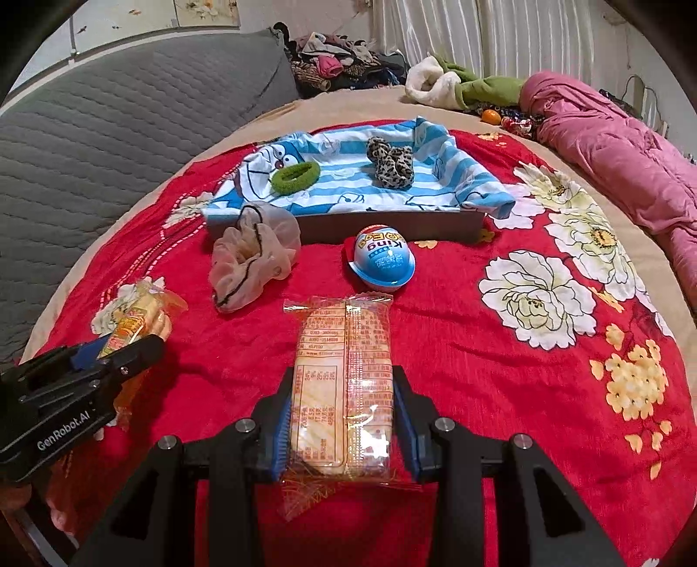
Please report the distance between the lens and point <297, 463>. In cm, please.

7.7

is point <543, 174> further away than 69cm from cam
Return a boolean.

False

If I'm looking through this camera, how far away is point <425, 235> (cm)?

24.7

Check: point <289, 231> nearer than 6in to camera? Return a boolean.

False

